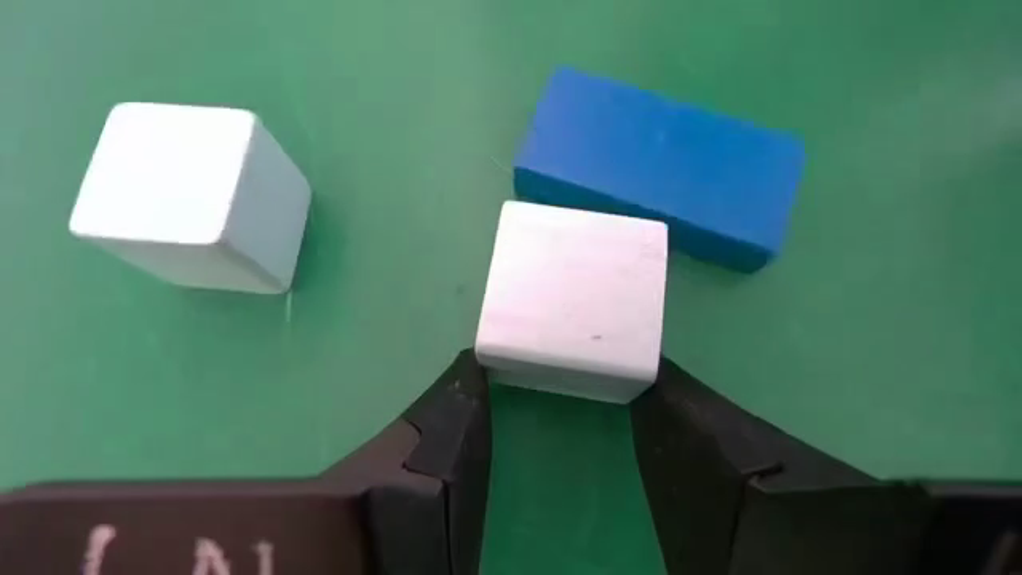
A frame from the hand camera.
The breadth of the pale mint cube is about 3.1 cm.
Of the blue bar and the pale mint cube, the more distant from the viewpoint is the blue bar.
